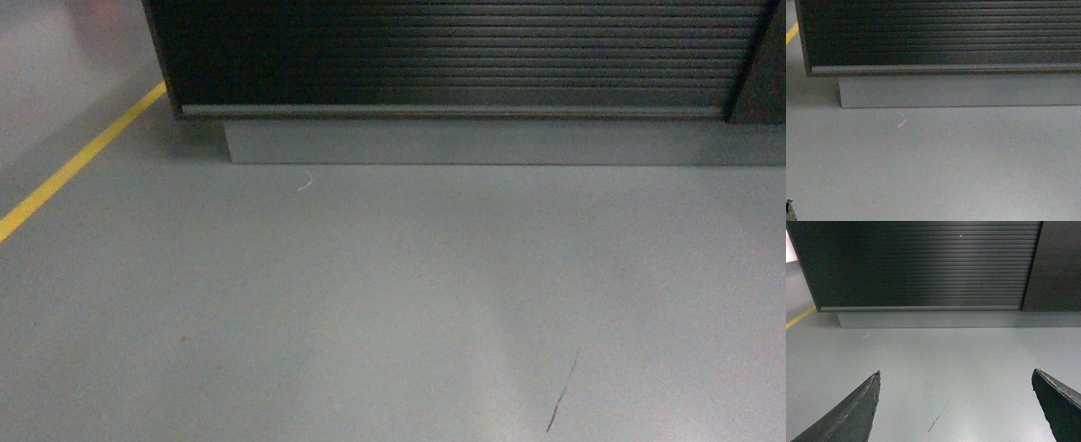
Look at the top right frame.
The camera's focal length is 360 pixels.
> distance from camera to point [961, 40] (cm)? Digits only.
117.7
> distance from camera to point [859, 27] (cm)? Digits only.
114.1
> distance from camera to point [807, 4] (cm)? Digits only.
110.3
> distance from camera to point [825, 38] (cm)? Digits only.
115.2
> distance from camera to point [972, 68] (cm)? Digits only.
122.6
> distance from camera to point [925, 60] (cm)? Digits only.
120.2
